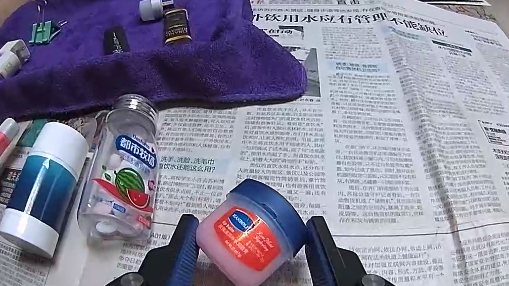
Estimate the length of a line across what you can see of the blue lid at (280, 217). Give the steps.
Actual span: about 3.4 cm
Edge pixels: (243, 180), (305, 242)
Apparent span = sqrt((305 - 243)^2 + (242 - 180)^2) = 88 px
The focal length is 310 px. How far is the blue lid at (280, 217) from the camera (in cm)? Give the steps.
Depth = focal length * actual span / apparent span = 310 * 3.4 / 88 = 12.0 cm
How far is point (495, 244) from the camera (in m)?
0.12
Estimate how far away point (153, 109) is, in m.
0.17
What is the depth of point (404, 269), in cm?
12.8
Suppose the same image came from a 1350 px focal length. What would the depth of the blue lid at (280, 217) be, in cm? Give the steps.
Depth = focal length * actual span / apparent span = 1350 * 3.4 / 88 = 52.2 cm
